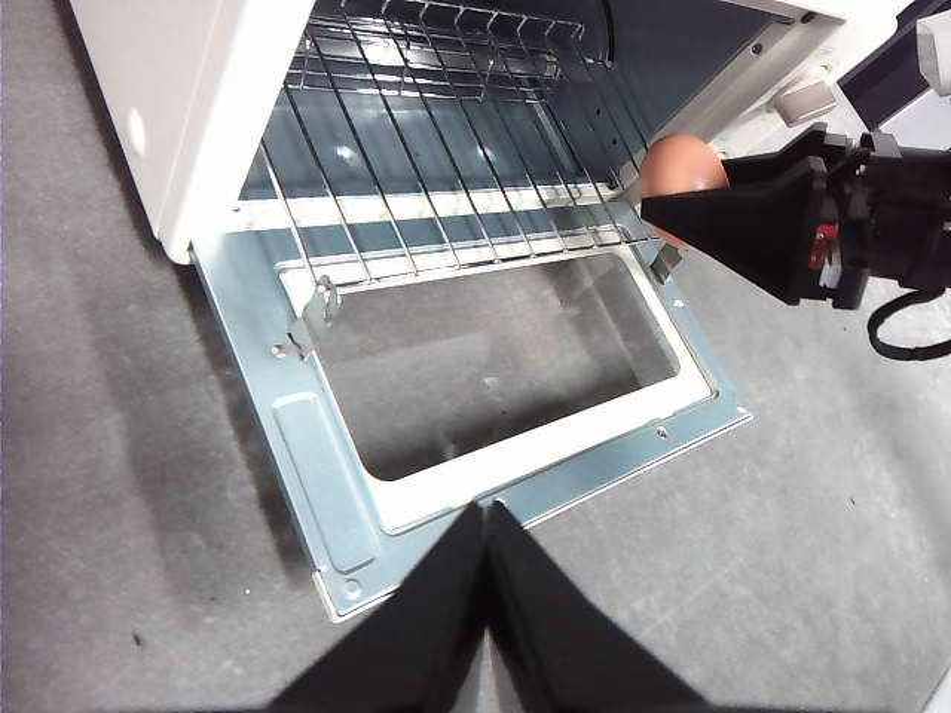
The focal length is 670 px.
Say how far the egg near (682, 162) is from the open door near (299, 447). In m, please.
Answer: About 0.227 m.
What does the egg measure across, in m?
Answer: Maybe 0.038 m.
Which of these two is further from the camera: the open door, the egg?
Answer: The egg is deeper.
